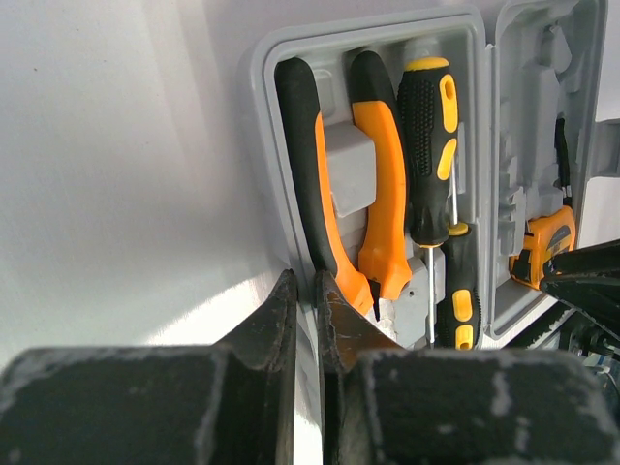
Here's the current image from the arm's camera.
(1) How far from the camera would you say the spot at (214, 206) is?
Solution: The camera is separated from the spot at (214, 206) by 5.5 inches.
(2) Give me the range from the camera to the spot at (60, 375).
Solution: The depth of the spot at (60, 375) is 1.3 inches.
(3) Is the spot at (297, 194) nearer than 3 inches to the camera or not?
Solution: No
(4) Which sits closer to the camera, the spot at (505, 79) or the spot at (599, 245), in this frame?
Solution: Of the spot at (505, 79) and the spot at (599, 245), the camera is closer to the spot at (505, 79).
(5) the camera and the spot at (87, 332) more than 3 inches apart?
Solution: Yes
